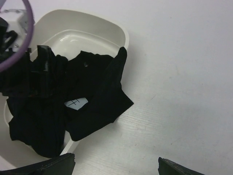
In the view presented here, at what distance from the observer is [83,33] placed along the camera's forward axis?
0.39 m

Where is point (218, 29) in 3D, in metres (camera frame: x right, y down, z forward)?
(0.228, -0.128, 0.315)

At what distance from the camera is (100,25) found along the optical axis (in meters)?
0.36

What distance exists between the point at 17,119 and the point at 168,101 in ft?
1.04

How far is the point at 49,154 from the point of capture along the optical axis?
0.29 meters

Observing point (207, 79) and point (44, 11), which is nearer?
point (207, 79)

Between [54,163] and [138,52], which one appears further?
[138,52]

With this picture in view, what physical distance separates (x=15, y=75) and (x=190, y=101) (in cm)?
30.7

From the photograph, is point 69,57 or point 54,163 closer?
point 54,163

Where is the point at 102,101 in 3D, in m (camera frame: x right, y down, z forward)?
(-0.024, 0.027, 0.272)

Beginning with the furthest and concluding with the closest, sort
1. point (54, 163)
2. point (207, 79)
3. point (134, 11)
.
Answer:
1. point (134, 11)
2. point (207, 79)
3. point (54, 163)

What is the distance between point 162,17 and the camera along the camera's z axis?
1.157 ft

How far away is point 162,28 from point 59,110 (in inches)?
12.19

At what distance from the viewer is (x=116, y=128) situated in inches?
11.93

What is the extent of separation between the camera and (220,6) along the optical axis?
32.9 cm

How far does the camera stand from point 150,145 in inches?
11.01

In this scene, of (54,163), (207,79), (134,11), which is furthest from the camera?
(134,11)

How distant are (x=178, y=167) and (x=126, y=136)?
0.21 meters

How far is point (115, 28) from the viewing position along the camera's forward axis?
0.34 meters

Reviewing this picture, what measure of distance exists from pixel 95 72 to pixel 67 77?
0.07m

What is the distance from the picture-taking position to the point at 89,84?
1.082 ft

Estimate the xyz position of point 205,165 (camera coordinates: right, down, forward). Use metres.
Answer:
(0.159, 0.140, 0.251)

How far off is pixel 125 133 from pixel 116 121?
3.1 cm
